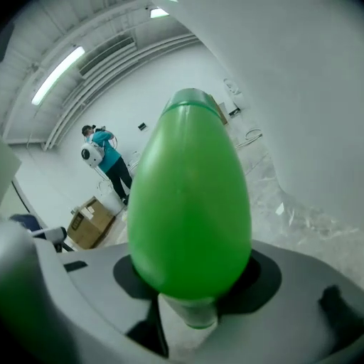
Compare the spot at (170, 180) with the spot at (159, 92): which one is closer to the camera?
spot at (170, 180)
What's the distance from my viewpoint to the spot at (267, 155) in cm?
35.2
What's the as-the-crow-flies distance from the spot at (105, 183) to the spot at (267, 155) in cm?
294.1
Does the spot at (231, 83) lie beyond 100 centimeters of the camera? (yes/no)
yes
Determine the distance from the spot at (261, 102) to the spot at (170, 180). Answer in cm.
18.9
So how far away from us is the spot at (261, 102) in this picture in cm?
12.2
